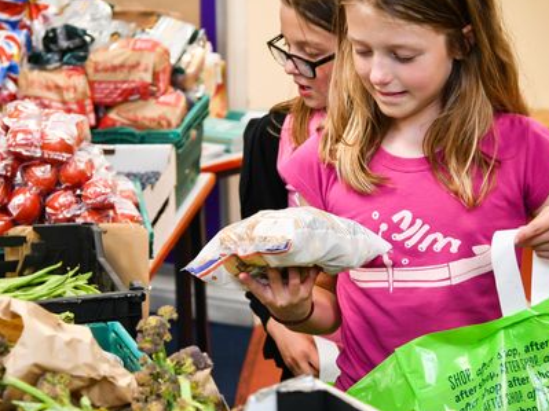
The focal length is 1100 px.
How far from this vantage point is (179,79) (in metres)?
3.44

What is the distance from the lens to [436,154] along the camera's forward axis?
1744 mm

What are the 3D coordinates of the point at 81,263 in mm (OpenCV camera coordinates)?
(-361, 108, 2053)

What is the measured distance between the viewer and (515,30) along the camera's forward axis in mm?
5627

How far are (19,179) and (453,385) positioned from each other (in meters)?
1.29

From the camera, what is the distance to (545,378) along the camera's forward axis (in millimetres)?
1460

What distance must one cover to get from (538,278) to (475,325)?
0.11 meters

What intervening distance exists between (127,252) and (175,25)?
172 cm

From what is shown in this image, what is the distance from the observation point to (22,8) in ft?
10.5

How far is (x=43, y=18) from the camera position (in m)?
3.31

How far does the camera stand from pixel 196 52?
3559mm

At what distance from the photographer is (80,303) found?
1.74 m

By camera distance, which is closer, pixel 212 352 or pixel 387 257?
pixel 387 257

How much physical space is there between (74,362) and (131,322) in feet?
2.04

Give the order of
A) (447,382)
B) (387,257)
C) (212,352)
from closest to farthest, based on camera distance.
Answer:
(447,382), (387,257), (212,352)

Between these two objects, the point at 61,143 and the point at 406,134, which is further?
the point at 61,143

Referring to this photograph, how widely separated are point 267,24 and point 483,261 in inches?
126

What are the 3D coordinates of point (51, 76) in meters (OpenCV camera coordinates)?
(-0.63, -0.36, 3.09)

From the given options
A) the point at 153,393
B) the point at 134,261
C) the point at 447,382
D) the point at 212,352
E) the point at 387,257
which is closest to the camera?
the point at 153,393

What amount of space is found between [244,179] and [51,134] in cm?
44

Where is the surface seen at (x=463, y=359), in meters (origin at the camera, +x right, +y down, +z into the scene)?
(0.24, 0.20, 1.42)

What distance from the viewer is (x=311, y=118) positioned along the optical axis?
2.13 meters

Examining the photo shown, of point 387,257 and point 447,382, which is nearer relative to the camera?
point 447,382
